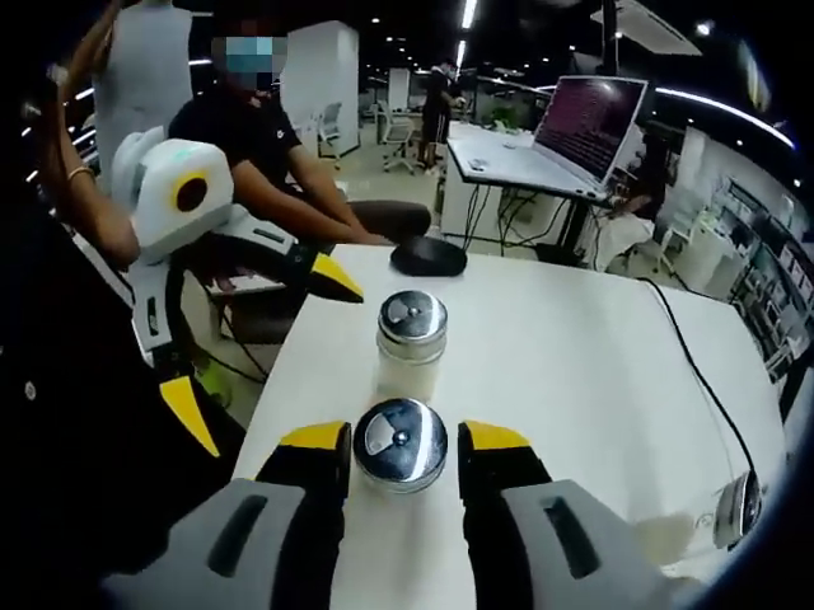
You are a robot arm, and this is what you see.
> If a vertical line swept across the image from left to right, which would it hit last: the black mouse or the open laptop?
the open laptop
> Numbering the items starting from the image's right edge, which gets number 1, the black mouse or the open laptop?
the open laptop
